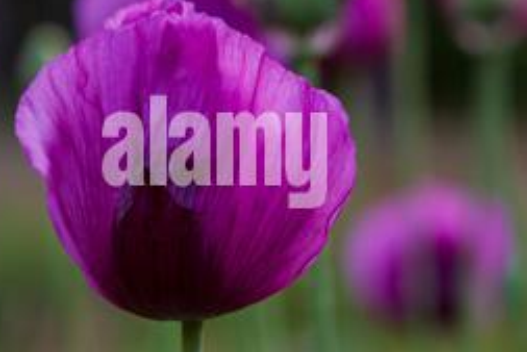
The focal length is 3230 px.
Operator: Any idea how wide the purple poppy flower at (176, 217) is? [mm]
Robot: About 67 mm.
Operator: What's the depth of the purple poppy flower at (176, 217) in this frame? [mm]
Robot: About 692 mm.
